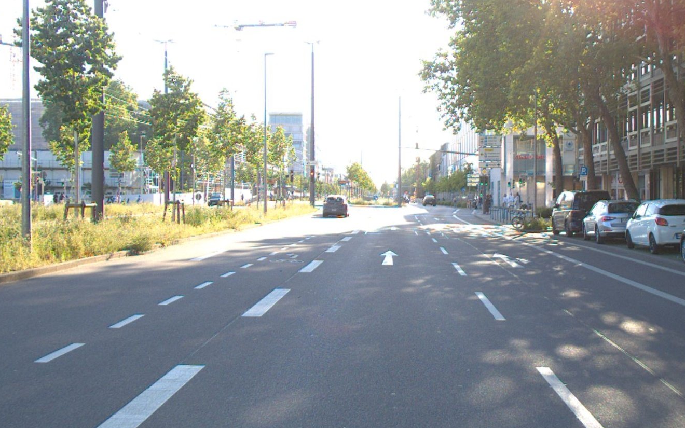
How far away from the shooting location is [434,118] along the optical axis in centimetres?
5246

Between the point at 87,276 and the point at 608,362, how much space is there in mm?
10039

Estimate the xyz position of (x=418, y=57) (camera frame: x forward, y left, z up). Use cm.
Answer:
(5235, -475, 942)

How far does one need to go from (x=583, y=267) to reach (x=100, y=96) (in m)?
12.4

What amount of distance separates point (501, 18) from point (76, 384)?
27.4 meters

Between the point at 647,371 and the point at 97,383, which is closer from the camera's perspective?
the point at 97,383

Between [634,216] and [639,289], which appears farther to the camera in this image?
[634,216]

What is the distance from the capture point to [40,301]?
11.6 m

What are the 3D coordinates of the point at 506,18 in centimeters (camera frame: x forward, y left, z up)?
(3106, -618, 704)

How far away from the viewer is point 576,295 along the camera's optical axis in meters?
13.0

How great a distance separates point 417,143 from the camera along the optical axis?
74.5 meters

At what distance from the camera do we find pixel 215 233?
2898 centimetres

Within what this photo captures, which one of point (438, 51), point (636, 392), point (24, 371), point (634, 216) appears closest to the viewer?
point (636, 392)

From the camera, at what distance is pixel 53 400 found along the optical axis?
20.5 feet

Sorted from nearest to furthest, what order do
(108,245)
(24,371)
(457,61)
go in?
1. (24,371)
2. (108,245)
3. (457,61)

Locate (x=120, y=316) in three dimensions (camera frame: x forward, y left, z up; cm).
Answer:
(1030, 264, -117)

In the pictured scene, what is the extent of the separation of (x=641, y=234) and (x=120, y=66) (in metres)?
15.3

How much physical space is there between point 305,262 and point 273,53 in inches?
1136

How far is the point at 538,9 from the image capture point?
107 feet

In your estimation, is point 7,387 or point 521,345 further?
point 521,345

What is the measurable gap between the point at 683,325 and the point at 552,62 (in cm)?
2147

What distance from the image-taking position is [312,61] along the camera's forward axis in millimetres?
75210

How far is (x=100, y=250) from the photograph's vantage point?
61.2 feet
